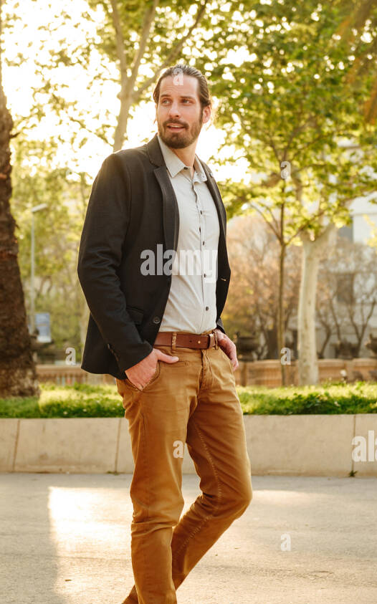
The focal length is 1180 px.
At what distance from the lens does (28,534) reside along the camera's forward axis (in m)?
8.22

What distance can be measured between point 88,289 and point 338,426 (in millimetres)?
8156

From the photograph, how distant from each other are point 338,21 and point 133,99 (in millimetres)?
5063

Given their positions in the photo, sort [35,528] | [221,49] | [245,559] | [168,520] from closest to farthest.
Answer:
[168,520], [245,559], [35,528], [221,49]

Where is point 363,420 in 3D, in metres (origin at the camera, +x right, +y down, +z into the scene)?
(1.74, 1.19, 11.81)

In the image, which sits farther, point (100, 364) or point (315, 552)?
point (315, 552)

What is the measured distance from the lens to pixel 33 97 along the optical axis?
25.7 meters

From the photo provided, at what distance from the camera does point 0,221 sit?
15.1m

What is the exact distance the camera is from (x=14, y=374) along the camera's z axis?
50.9ft

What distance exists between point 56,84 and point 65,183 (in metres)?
7.21

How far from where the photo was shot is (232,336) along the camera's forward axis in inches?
2090

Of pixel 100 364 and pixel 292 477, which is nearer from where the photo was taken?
pixel 100 364

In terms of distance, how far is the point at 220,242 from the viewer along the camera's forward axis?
176 inches

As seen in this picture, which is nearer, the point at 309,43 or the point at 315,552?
the point at 315,552

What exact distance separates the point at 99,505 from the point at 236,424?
5761 millimetres

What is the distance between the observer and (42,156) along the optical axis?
1155 inches

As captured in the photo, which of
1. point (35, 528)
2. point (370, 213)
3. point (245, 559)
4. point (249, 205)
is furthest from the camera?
point (370, 213)

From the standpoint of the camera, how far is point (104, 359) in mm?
4159

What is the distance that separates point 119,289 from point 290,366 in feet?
87.5

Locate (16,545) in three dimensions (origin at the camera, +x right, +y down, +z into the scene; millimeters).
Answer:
(-1124, 1596, 7720)

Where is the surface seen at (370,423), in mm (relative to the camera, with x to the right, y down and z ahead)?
(1820, 1209, 11786)

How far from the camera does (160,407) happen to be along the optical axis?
4048mm

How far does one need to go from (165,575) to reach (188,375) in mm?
690
